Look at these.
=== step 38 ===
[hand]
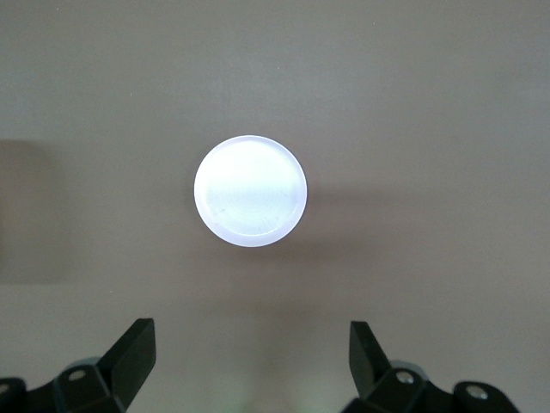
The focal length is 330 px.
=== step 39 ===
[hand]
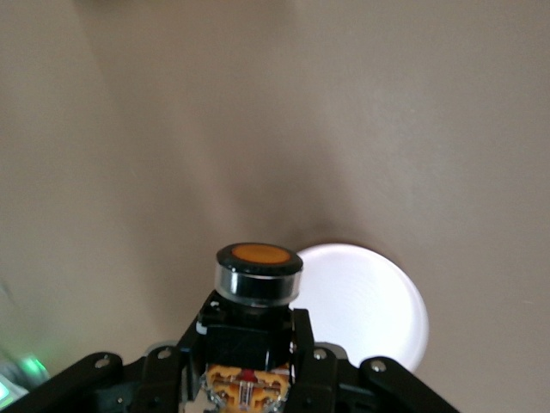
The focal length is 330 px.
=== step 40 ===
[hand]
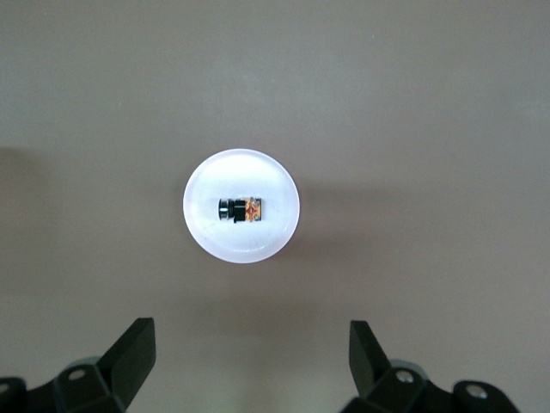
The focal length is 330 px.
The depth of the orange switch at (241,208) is fifty-two centimetres.
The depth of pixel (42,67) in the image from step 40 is fifty centimetres.
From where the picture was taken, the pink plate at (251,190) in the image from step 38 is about fifty-five centimetres away.
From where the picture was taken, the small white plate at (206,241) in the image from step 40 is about fifty-five centimetres away.
